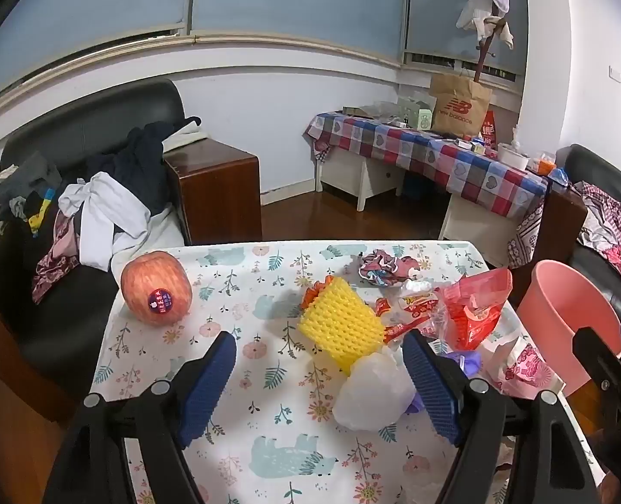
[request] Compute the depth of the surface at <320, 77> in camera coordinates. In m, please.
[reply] 1.343 metres.
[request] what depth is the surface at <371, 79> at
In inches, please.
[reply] 62.1 inches.
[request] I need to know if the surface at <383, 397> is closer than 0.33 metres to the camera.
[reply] Yep.
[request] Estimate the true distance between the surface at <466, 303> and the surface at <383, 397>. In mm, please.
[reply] 149 millimetres.
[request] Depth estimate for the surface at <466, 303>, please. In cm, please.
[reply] 24.3 centimetres.
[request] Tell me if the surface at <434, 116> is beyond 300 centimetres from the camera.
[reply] Nope.
